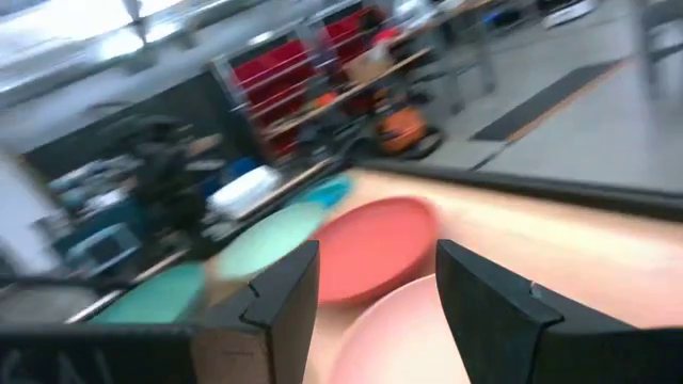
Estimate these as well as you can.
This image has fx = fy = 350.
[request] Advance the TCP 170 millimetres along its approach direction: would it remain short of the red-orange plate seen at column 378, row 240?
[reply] Yep
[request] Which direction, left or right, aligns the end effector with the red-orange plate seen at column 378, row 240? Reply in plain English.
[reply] Right for the red-orange plate seen at column 378, row 240.
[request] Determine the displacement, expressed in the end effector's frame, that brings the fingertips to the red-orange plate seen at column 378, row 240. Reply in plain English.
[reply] It's 35 millimetres to the right, 157 millimetres down and 303 millimetres forward in the gripper's frame.
